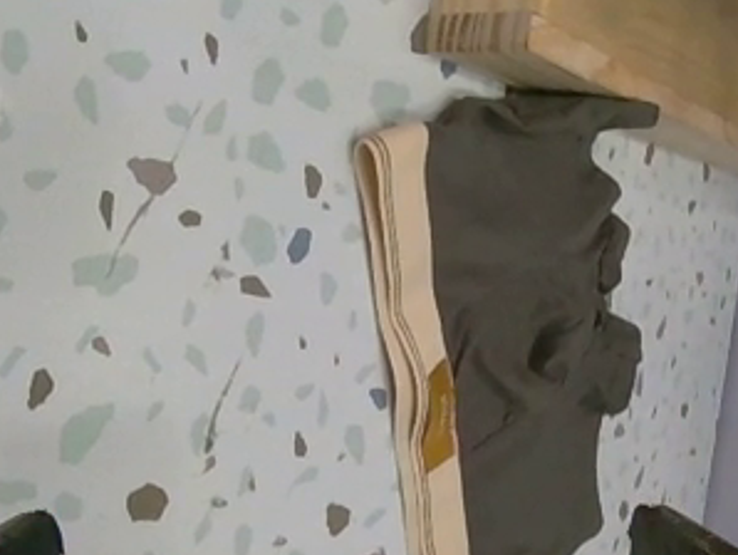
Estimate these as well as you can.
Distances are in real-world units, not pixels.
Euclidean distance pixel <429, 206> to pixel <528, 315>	12.6 centimeters
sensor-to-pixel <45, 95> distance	29.3 centimeters
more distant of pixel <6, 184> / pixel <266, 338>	pixel <266, 338>
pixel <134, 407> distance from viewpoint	33.1 centimeters
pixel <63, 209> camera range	30.1 centimeters
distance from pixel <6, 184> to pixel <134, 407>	8.9 centimeters
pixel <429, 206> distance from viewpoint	45.4 centimeters
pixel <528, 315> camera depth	54.9 centimeters
